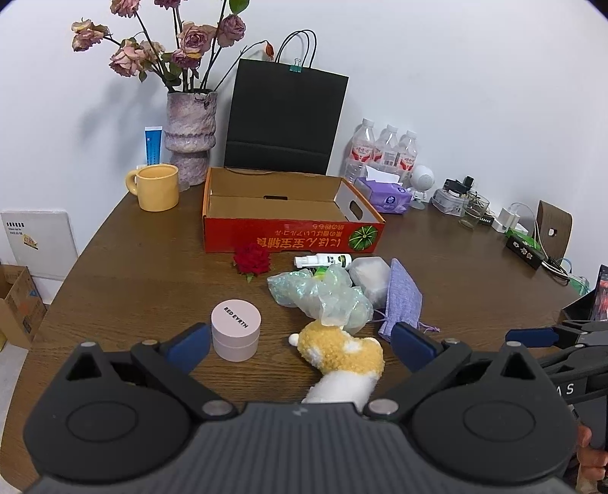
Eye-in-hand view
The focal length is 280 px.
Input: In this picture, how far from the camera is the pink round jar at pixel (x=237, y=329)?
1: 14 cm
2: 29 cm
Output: 2: 29 cm
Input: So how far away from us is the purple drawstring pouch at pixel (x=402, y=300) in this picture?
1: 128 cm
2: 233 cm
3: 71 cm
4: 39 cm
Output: 4: 39 cm
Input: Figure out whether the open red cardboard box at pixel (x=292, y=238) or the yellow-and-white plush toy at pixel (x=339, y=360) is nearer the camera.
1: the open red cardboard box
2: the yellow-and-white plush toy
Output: 2: the yellow-and-white plush toy
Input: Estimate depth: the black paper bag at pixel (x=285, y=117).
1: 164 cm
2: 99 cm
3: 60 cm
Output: 3: 60 cm
